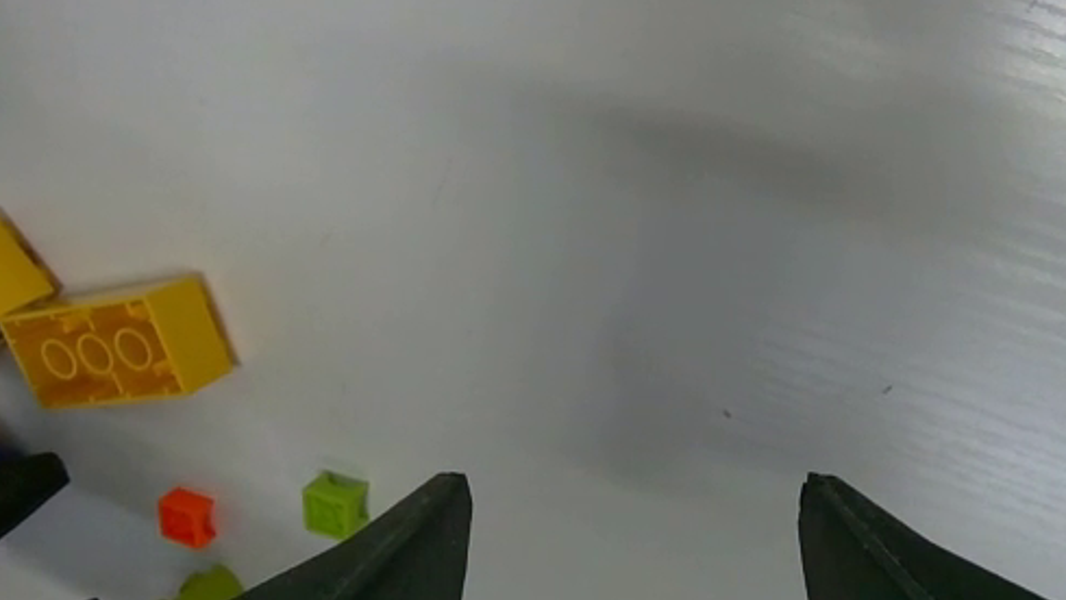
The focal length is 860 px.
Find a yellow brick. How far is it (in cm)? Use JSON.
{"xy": [142, 344], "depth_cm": 24.8}
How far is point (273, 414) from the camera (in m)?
0.271
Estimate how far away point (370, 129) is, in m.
0.222
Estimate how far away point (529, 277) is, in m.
0.225
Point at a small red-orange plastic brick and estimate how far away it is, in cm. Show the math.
Pixel: (186, 509)
Edges: (187, 490), (187, 544)
Apparent size = 544 - 490 = 54 px
Real size ≈ 2.0 cm
Depth = focal length * real size / apparent size = 860 * 2.0 / 54 = 31.9 cm
